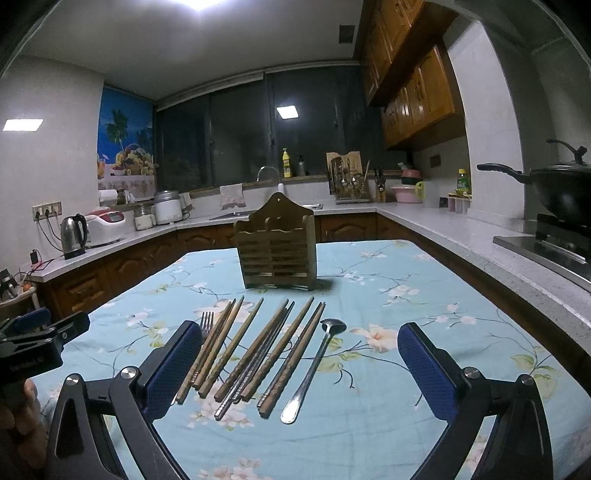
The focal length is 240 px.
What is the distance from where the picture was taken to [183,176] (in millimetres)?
2255

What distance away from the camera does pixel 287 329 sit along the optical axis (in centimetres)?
30.8

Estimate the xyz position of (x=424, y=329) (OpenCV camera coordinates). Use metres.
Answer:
(0.168, 0.114, 0.257)

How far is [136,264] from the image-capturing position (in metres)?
1.177

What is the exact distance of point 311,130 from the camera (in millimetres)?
2026

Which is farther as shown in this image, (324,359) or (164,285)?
(164,285)

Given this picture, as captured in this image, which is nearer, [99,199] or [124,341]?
[124,341]

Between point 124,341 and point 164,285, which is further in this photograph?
point 164,285

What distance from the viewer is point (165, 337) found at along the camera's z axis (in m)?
0.289

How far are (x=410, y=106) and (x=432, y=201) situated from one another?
0.616 meters

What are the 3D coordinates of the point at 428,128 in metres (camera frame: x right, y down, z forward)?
(0.734, -0.634, 1.051)

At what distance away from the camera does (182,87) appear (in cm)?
195.8

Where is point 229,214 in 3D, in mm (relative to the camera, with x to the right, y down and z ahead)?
(-546, -211, 1880)

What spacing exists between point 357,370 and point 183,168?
100.66 inches

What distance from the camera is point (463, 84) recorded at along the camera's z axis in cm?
62.4

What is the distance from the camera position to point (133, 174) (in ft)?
6.191

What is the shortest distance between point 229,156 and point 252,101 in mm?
618

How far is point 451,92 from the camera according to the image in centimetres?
68.7

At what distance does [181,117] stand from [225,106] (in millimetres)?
541

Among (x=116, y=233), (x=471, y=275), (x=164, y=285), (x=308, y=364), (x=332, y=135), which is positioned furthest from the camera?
(x=332, y=135)

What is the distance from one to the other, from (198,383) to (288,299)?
0.734 feet

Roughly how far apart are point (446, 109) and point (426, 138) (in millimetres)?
590

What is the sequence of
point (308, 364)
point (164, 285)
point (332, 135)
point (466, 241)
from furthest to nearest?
point (332, 135)
point (164, 285)
point (466, 241)
point (308, 364)
